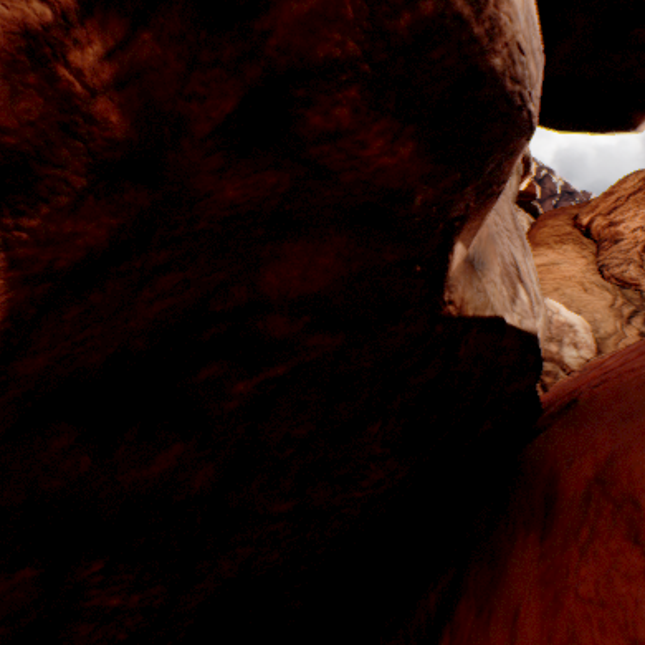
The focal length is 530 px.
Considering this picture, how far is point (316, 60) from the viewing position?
1.97 metres

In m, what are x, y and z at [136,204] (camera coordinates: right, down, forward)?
(-0.79, -0.50, 2.10)

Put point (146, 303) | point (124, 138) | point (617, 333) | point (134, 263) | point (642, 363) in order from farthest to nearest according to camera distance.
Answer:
point (617, 333) → point (642, 363) → point (146, 303) → point (134, 263) → point (124, 138)

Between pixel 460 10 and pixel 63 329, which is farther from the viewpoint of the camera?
pixel 63 329

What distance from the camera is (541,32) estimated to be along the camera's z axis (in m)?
4.67

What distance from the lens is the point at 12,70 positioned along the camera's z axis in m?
1.44

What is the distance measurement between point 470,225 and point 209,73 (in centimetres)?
207

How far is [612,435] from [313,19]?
2.32m

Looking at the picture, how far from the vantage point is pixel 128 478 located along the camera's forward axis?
129 inches

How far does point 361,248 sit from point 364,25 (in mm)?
1280

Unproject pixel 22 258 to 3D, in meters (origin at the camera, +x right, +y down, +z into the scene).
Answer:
(-1.22, -0.26, 1.97)

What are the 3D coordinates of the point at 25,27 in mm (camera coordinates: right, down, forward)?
(-889, -887, 1392)

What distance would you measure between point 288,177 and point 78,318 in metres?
1.22

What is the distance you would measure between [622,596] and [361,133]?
6.57 ft

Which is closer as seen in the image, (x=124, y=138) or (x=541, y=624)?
(x=124, y=138)

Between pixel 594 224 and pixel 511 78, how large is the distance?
4500 cm

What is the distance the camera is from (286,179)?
2.48 meters

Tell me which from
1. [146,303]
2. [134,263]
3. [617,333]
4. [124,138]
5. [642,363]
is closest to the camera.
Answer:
[124,138]

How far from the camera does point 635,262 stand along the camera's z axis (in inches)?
1544

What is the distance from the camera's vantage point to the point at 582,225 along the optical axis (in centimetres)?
4372

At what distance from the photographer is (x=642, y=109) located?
6709 mm

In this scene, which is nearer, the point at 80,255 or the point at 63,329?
the point at 80,255

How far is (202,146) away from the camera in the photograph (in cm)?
204
